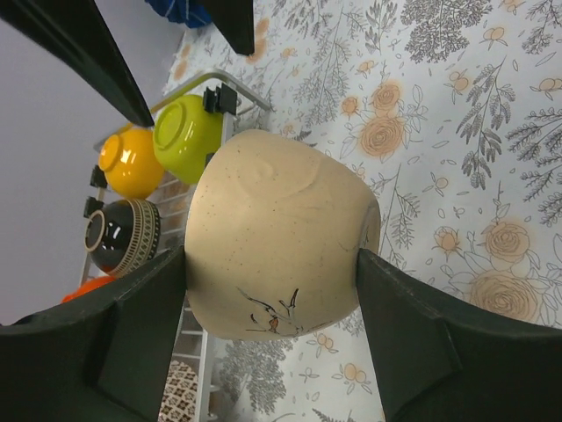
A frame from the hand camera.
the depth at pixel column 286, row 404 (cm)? Somewhere near 31.4 cm.
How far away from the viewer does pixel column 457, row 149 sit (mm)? That's 278 mm.
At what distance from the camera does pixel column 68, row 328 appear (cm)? 6.5 cm, roughly.
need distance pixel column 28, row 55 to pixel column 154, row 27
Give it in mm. Looks like 231 mm.
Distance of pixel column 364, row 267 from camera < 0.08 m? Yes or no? No
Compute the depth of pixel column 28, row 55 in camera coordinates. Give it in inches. The camera is 20.6 in from pixel column 28, row 55.
